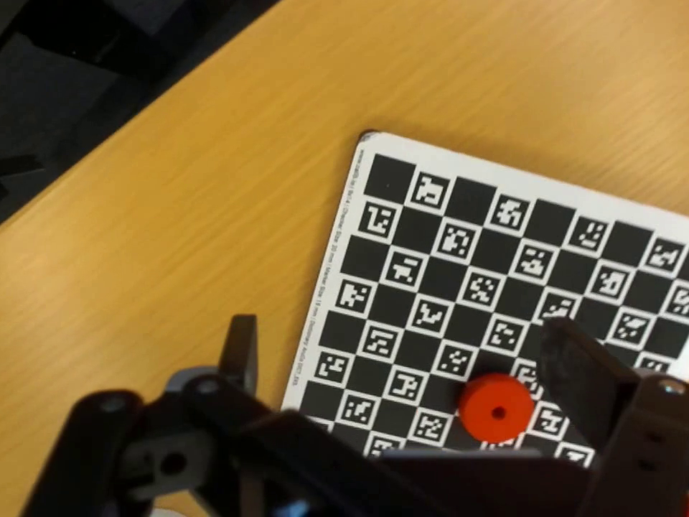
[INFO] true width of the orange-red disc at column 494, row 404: 3.7 cm
